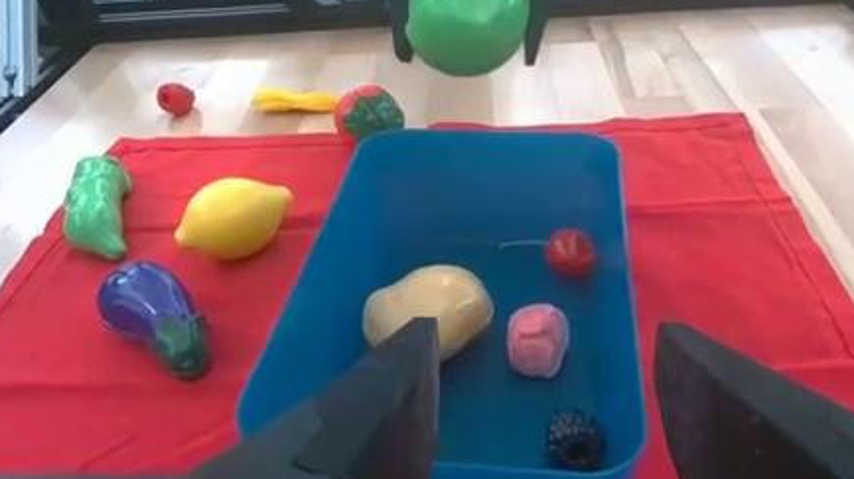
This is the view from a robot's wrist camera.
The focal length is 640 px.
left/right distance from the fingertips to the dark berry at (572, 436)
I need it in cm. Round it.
2 centimeters to the right
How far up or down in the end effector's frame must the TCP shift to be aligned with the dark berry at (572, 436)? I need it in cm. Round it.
9 centimeters down
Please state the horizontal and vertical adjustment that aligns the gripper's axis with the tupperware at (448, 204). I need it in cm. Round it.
3 centimeters to the left, 4 centimeters down
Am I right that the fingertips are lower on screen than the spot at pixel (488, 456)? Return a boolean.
false
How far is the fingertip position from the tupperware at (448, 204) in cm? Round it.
24 centimeters
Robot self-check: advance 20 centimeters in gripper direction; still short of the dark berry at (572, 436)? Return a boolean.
false
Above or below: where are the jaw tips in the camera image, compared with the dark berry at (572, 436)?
above
